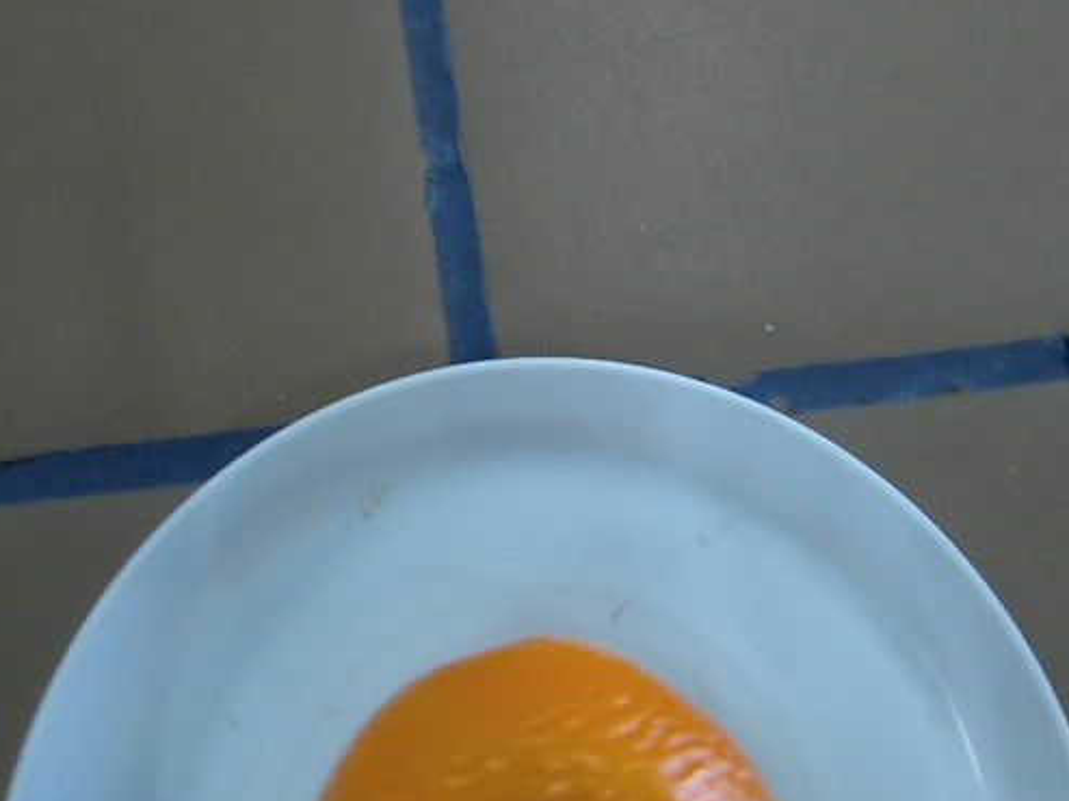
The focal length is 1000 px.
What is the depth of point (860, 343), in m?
0.212
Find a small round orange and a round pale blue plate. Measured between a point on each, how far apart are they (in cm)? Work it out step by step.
Small round orange: at (548, 776), depth ≈ 17.1 cm
Round pale blue plate: at (873, 572), depth ≈ 18.9 cm
Gap across the image ≈ 7.0 cm
Depth gap = 18.9 - 17.1 = 1.8 cm
Distance = √(gap across the image² + depth gap²) = √(7.0² + 1.8²) = 7.2 cm
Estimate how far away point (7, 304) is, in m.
0.208
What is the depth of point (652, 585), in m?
0.193
